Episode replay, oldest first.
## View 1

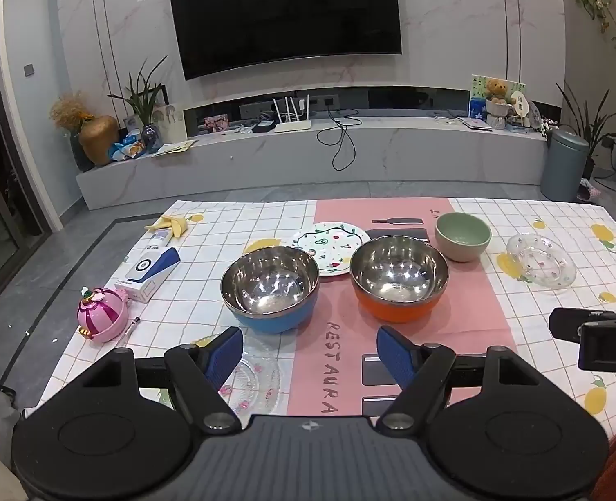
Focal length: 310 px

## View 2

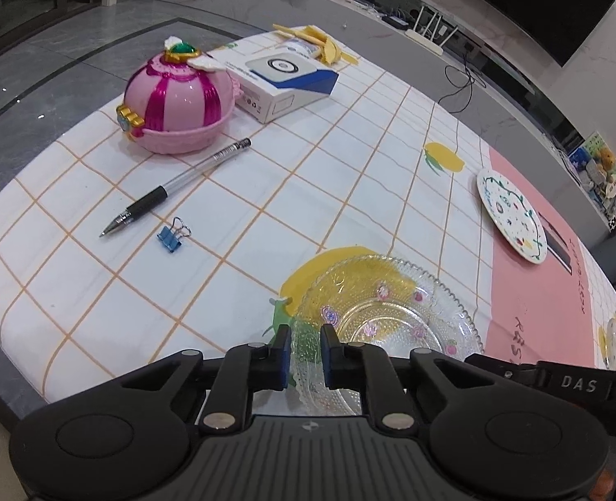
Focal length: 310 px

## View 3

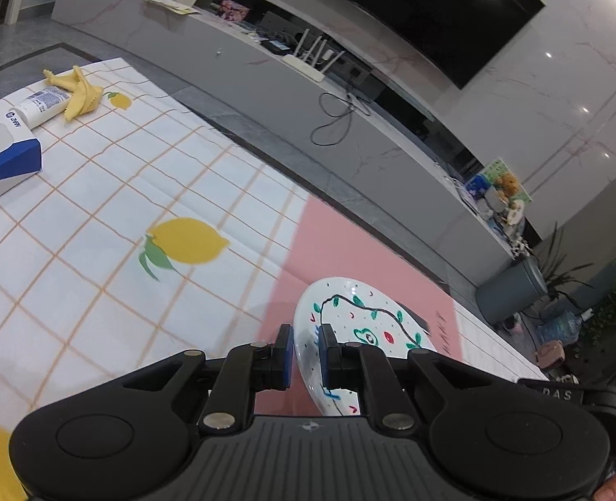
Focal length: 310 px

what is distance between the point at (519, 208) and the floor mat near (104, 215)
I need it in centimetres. 184.7 centimetres
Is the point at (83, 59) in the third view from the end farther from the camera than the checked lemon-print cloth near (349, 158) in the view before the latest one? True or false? true
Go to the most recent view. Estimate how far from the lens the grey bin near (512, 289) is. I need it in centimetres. 135.2 centimetres
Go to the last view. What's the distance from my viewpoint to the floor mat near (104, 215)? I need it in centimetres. 20.6 centimetres
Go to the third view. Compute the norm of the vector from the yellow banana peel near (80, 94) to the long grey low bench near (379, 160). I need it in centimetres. 121.4 centimetres
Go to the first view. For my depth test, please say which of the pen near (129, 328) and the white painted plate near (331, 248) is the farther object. the white painted plate
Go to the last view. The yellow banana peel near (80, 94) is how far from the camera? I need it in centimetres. 22.8 centimetres
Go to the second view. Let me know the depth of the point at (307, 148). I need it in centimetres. 25.9 centimetres
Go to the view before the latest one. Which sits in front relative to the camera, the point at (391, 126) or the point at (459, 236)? the point at (459, 236)
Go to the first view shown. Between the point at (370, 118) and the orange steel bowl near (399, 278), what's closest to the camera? the orange steel bowl near (399, 278)
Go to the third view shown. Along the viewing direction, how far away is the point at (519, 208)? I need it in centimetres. 142.5 centimetres
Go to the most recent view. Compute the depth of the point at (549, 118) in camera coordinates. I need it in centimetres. 111.7 centimetres
